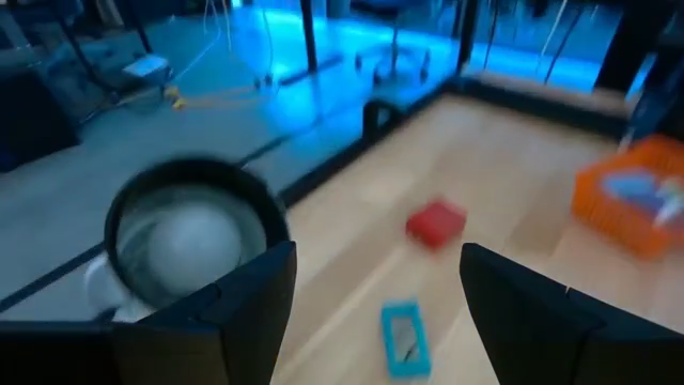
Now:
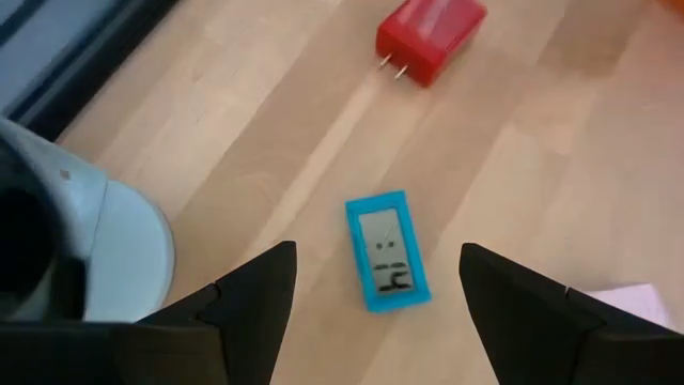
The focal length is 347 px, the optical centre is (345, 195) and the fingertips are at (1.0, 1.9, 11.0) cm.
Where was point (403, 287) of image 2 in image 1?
[414, 362]
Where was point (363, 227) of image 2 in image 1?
[392, 323]
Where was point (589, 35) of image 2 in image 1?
[536, 232]
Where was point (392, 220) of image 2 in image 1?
[410, 321]
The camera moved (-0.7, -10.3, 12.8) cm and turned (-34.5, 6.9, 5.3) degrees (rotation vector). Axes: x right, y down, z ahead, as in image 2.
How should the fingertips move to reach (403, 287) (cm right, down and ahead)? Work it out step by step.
In image 1: (414, 362)
Lens distortion: small
Without the rotation = (414, 362) rotated by (34.5, -6.9, -5.3) degrees = (371, 136)
Shift in y = 136 - 287 = -151 px
Pixels from centre = 136 - 195 = -59 px
Depth = (focal length · move down - pixels from centre · move ahead) / shift = (347 · (-10.3) - (-59) · 12.8) / (-151) = (-3574.1 - (-755.2)) / (-151) = -2818.9 / (-151) = 18.7 cm
Right of the camera = (x - centre x) · depth / focal length = (403 - 345) · 18.7 / 347 = 3.1 cm
Down from the camera = (y - centre y) · depth / focal length = (287 - 195) · 18.7 / 347 = 5.0 cm
From the fingertips = (right, down, depth) - fingertips = (3.1, 5.0, 18.7) - (1.0, 1.9, 11.0) = (2.1, 3.1, 7.7) cm
Would closing now pinch that exact spot? no
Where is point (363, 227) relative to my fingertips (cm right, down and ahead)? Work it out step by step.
In image 1: (392, 323)
Lens distortion: small
Without the rotation = (392, 323) rotated by (34.5, -6.9, -5.3) degrees = (349, 104)
Shift in y = 104 - 227 = -123 px
Pixels from centre = 104 - 195 = -91 px
Depth = (focal length · move down - pixels from centre · move ahead) / shift = (347 · (-10.3) - (-91) · 12.8) / (-123) = (-3574.1 - (-1164.8)) / (-123) = -2409.3 / (-123) = 19.6 cm
Right of the camera = (x - centre x) · depth / focal length = (363 - 345) · 19.6 / 347 = 1.0 cm
Down from the camera = (y - centre y) · depth / focal length = (227 - 195) · 19.6 / 347 = 1.8 cm
From the fingertips = (right, down, depth) - fingertips = (1.0, 1.8, 19.6) - (1.0, 1.9, 11.0) = (0.0, -0.1, 8.6) cm
Would closing now pinch that exact spot? no
